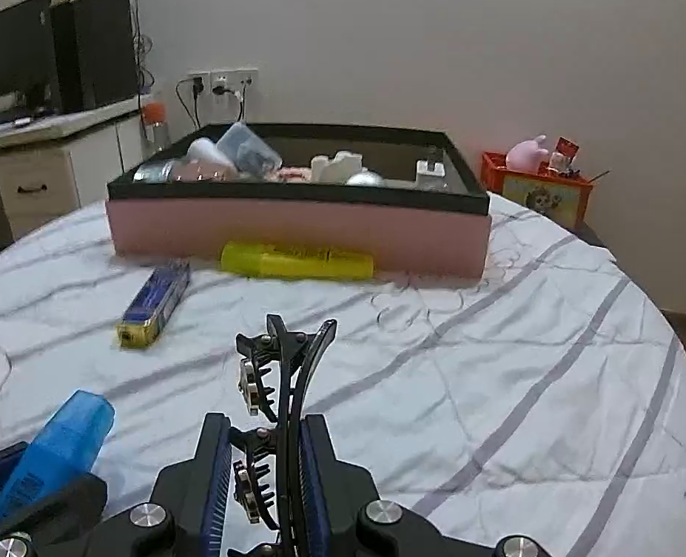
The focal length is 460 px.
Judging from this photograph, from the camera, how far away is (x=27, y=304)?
248 millimetres

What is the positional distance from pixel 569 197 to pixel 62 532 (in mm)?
1387

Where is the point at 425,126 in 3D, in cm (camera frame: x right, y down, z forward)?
(27.2, -48.1, 138.2)

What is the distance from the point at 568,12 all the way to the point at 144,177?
1424mm

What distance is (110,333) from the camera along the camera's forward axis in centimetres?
23.0

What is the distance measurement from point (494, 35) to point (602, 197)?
0.648 meters

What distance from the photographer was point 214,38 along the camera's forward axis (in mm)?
1295

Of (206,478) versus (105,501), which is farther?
(105,501)

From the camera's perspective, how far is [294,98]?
1.378 metres

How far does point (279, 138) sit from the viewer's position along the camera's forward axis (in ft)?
1.632

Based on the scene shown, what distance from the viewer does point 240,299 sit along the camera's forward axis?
0.268 metres

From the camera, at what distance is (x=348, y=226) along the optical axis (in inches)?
11.91

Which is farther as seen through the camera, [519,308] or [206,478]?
[519,308]

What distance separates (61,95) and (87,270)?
113.8 centimetres

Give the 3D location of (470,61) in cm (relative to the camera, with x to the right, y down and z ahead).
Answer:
(41.5, -66.8, 126.4)

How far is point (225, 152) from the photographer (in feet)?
1.298

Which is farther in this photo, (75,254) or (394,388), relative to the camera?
(75,254)

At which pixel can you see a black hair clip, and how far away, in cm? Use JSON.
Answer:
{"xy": [283, 473], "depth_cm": 9.9}
